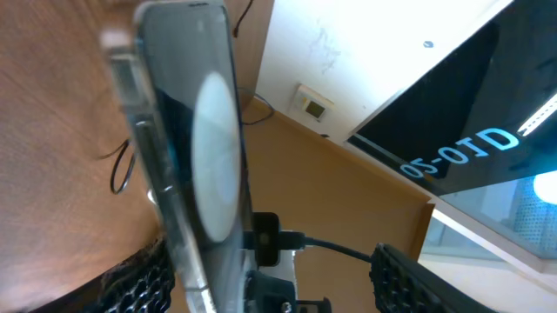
Distance between end-effector fingertips and the phone?

6.0 centimeters

